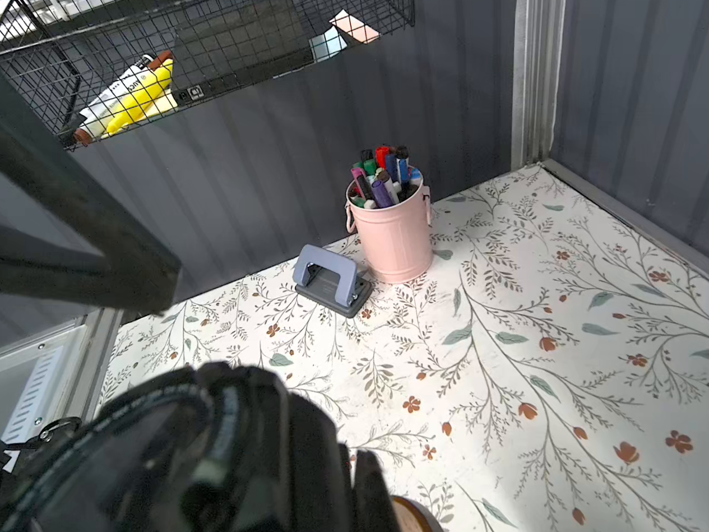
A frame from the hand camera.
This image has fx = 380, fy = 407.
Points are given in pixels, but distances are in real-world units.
Pixel (633, 149) lies at a distance from pixel (467, 147) of about 23cm.
Looking at pixel (532, 320) and pixel (467, 147), the camera sits closer to pixel (532, 320).
Pixel (703, 422) has a depth from the camera of 31cm.
